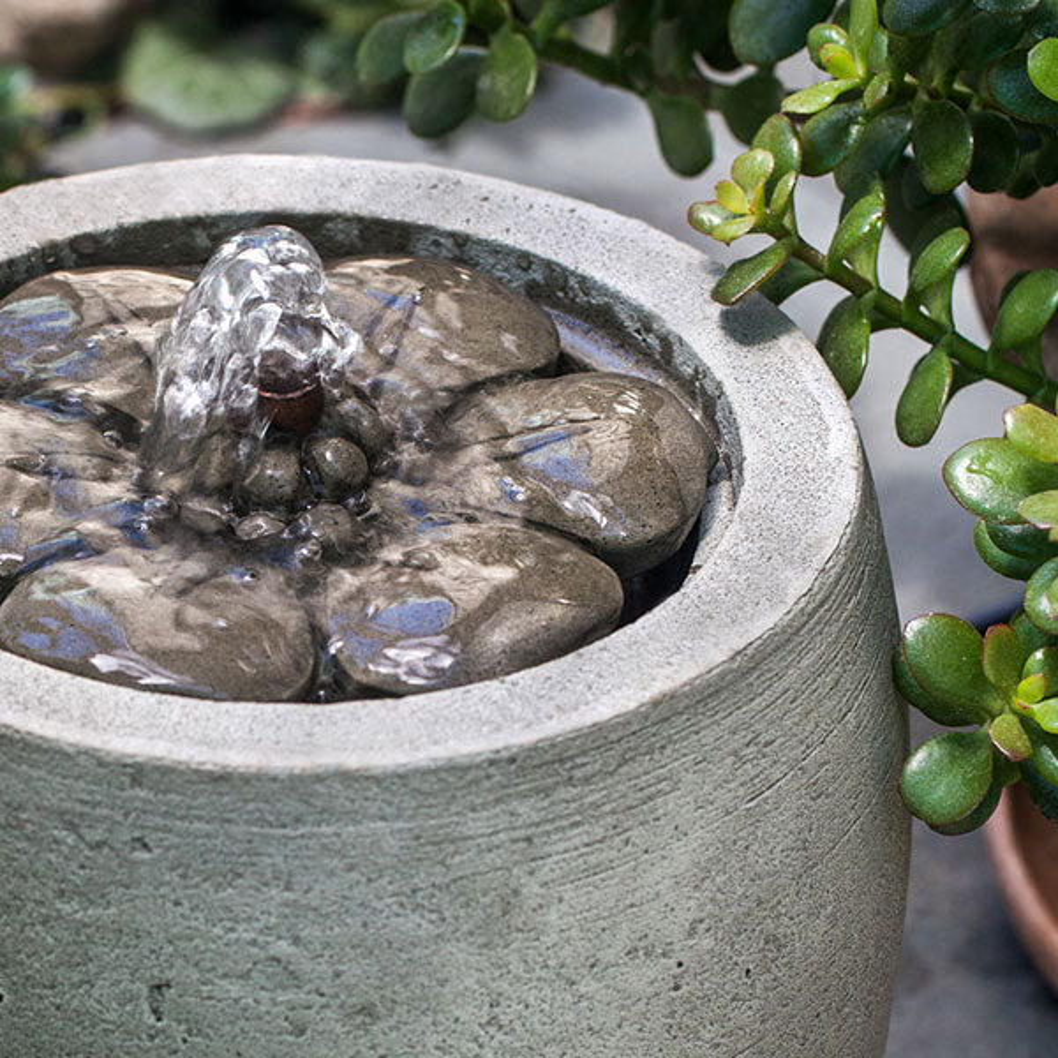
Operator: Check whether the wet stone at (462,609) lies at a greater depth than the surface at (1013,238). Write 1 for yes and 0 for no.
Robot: 0
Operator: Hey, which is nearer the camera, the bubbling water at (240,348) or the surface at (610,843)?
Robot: the surface at (610,843)
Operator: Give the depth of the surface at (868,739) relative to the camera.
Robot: 89.7 centimeters
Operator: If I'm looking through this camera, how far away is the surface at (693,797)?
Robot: 83.0 centimeters
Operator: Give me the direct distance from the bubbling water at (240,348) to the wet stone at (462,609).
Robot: 14.1 centimeters
